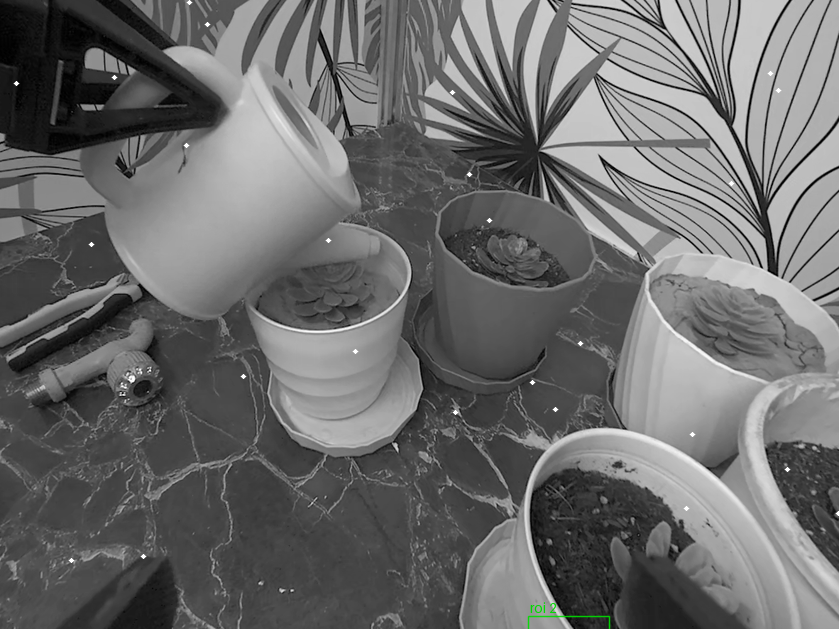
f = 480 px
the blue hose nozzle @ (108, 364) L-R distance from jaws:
Left: 25 cm
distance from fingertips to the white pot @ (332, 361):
24 cm
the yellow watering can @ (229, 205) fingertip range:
21 cm
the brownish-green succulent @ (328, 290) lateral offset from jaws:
Left: 5 cm
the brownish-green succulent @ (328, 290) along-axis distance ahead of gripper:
27 cm
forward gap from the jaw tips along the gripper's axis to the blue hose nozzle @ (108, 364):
29 cm
